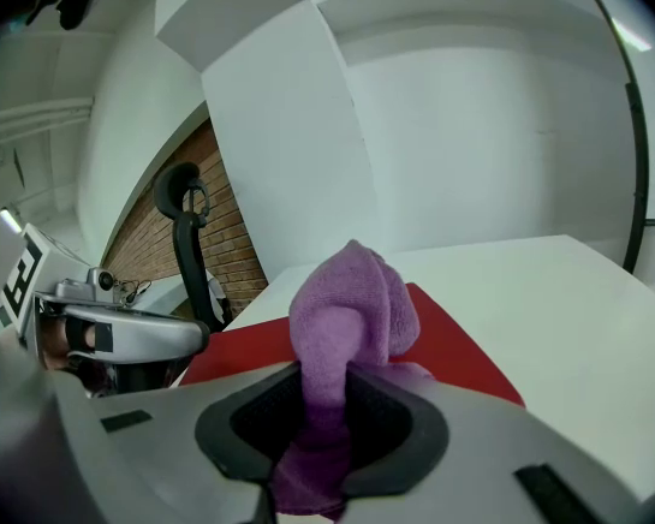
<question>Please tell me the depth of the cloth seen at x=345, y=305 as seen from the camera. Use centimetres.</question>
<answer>Its depth is about 9.4 centimetres.</answer>
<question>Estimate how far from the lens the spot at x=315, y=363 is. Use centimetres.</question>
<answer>8.4 centimetres, roughly.</answer>
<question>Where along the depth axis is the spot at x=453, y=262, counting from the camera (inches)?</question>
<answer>It's about 12.4 inches away.</answer>
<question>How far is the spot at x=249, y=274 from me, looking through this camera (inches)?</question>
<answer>34.9 inches.</answer>
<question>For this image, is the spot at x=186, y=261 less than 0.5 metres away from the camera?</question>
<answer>yep</answer>
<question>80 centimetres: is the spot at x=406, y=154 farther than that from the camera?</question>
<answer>nope</answer>
